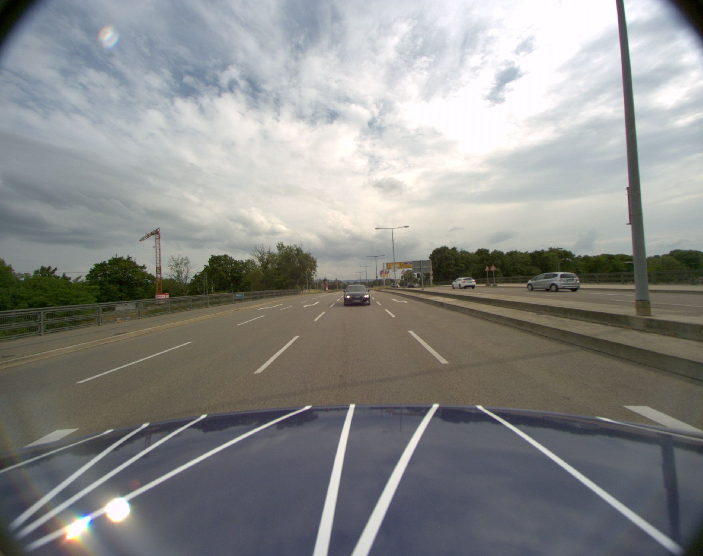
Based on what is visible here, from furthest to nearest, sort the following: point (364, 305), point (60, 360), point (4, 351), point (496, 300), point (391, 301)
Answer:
point (391, 301) > point (364, 305) > point (496, 300) > point (4, 351) > point (60, 360)

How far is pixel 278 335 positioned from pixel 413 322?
5163mm

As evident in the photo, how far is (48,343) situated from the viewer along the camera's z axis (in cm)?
853

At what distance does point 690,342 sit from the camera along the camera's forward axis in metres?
4.56

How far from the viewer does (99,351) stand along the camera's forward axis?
25.2ft

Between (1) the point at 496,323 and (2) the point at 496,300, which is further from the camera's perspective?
(2) the point at 496,300

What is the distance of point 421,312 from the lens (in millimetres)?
12714

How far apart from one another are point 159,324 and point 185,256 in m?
68.3

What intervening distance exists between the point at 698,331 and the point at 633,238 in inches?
83.0

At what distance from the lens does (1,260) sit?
42631mm

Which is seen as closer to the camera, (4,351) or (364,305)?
(4,351)

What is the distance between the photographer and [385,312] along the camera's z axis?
43.6 feet

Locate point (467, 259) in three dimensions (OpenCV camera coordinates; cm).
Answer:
(3505, -646, 7568)

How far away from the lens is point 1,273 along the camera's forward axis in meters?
42.2

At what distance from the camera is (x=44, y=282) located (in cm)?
4619

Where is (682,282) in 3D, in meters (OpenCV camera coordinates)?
(23.69, 0.14, 17.76)

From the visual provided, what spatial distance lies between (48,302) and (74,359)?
55.7m

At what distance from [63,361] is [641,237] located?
14666mm

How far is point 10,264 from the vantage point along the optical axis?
4511 centimetres

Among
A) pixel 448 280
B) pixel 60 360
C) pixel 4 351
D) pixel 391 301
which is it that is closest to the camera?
pixel 60 360

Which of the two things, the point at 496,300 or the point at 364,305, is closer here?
the point at 496,300

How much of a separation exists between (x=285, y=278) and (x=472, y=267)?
58369 millimetres

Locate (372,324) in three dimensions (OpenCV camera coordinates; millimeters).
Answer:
(769, 1739, 9826)
